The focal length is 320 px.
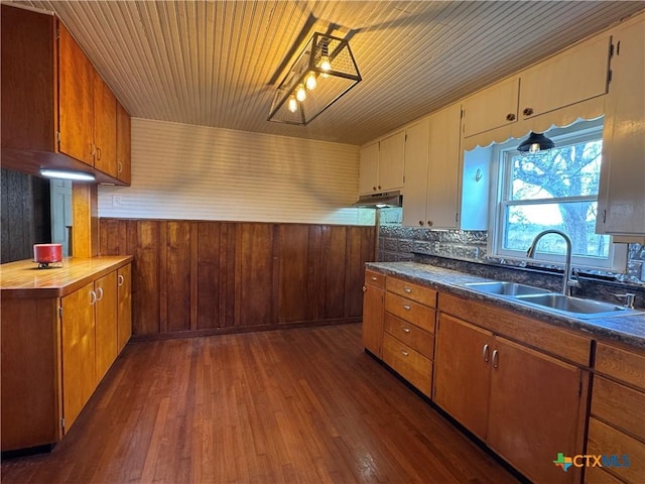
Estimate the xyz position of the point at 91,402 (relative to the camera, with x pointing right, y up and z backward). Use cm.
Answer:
(-166, -115, -229)

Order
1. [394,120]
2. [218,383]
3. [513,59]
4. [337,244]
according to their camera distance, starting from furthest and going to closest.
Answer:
[337,244]
[394,120]
[218,383]
[513,59]

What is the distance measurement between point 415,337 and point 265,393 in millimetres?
1244

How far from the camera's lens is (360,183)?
4.24 metres

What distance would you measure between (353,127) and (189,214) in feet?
6.81

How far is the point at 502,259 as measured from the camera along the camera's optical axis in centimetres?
253

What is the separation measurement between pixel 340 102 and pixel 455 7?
136cm

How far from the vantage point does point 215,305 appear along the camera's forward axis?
3725mm

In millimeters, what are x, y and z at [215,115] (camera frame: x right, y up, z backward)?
(-1098, 1294, -3277)

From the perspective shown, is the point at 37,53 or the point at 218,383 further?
the point at 218,383

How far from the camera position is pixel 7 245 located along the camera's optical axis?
281 centimetres

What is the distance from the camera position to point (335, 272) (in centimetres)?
424

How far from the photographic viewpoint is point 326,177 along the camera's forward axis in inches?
165

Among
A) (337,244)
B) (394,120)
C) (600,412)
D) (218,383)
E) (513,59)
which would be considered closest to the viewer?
(600,412)

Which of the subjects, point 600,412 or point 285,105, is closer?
point 600,412

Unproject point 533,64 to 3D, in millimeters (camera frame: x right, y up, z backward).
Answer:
(1333, 1123, -2021)

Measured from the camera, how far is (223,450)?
73.4 inches

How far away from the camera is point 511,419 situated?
170cm

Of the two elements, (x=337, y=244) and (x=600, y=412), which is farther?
(x=337, y=244)

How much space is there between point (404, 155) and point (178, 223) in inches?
100

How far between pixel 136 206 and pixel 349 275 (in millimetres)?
2650

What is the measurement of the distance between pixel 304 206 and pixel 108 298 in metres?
2.34

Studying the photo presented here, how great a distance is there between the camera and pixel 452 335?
2.12 meters
